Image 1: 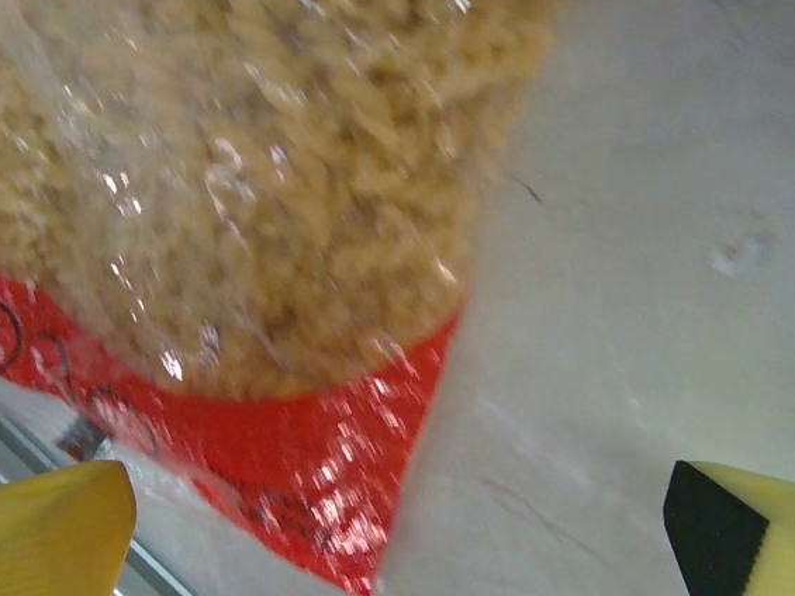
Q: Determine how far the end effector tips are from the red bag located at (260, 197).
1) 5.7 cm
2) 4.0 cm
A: 1) 5.7 cm
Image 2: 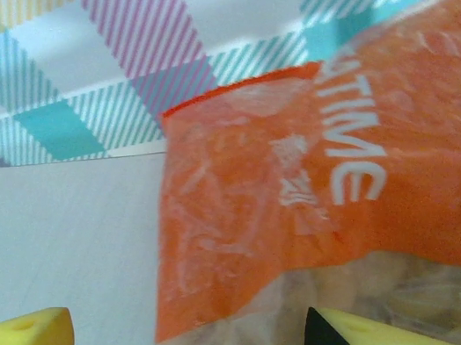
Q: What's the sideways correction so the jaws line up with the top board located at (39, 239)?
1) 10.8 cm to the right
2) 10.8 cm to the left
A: 2) 10.8 cm to the left
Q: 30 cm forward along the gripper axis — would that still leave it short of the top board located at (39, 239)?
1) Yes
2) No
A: 2) No
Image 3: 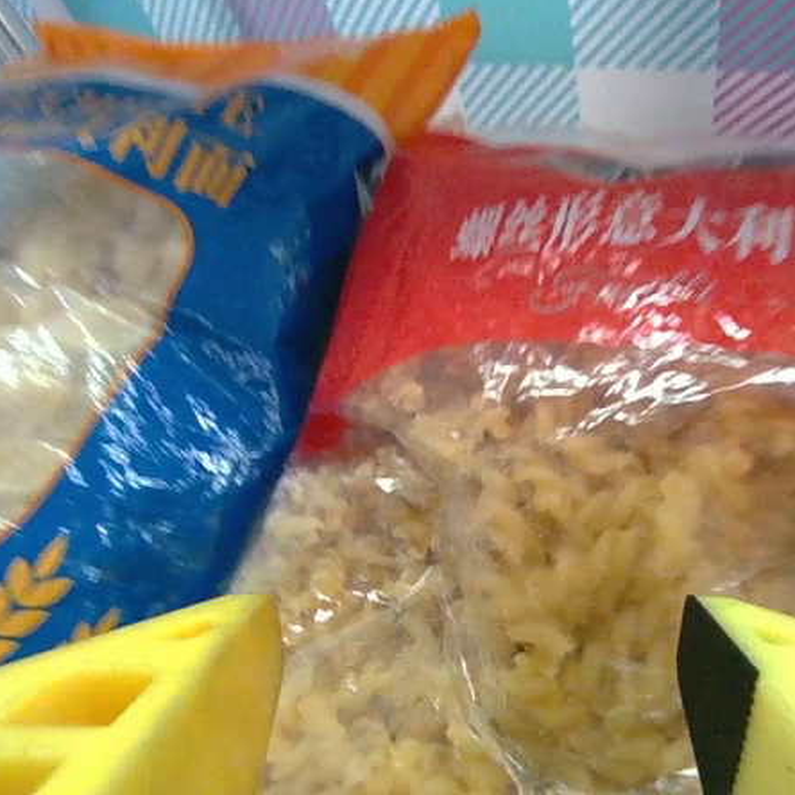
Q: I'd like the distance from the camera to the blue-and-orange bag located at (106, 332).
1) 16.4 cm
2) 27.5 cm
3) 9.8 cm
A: 1) 16.4 cm
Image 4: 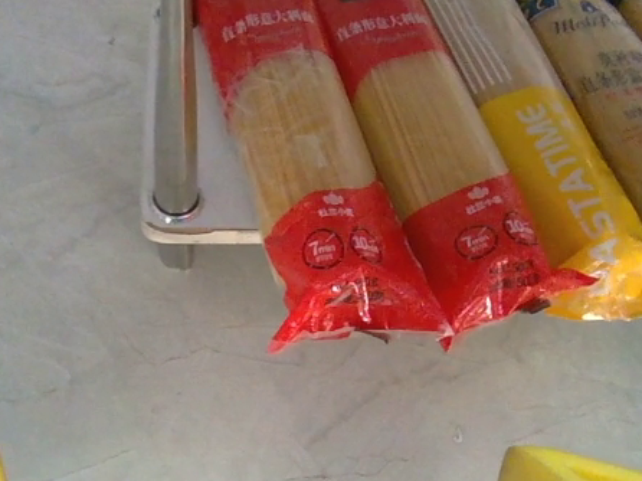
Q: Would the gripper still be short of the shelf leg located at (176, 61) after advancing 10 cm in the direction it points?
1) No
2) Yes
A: 2) Yes
